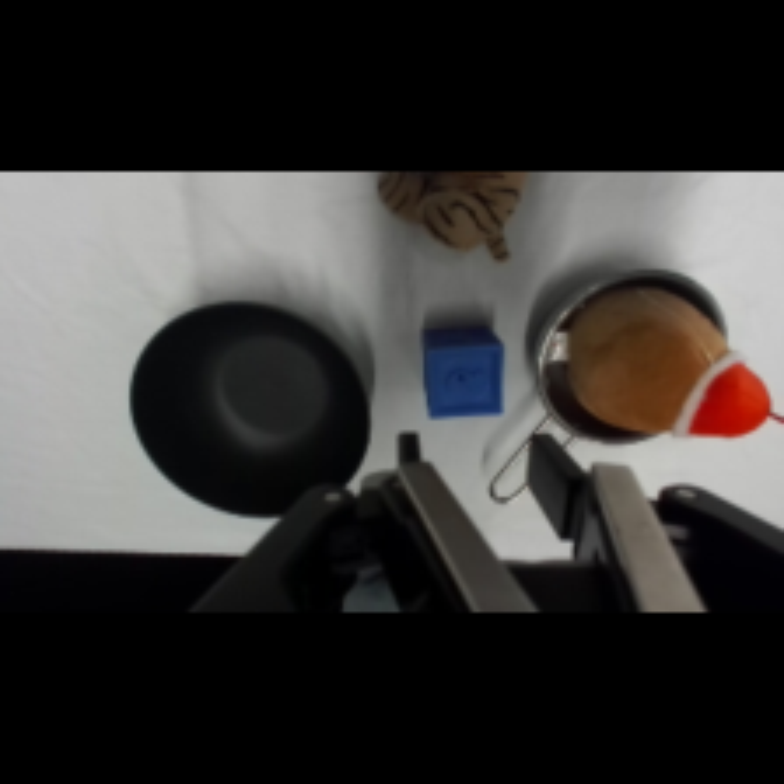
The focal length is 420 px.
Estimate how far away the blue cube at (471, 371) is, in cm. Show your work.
True size ≈ 5.7 cm
Endpoints: (425, 371), (502, 371)
Size in pixels = 502 - 425 = 77 px
Distance = focal length × true size / size in pixels = 420 × 5.7 / 77 = 31.1 cm
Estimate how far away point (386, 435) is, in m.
0.387
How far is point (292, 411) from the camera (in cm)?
37.7
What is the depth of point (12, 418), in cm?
38.3
